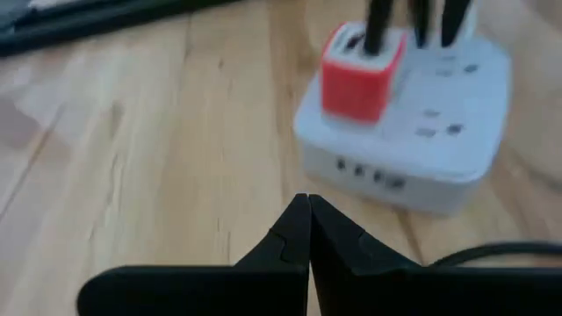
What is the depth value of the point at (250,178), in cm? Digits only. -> 19.0
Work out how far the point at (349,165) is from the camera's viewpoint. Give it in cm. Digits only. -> 15.2
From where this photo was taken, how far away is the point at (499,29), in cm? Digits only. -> 22.3
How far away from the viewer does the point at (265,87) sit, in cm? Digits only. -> 23.6
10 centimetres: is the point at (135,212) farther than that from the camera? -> yes
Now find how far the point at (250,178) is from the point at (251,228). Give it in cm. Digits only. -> 3.5
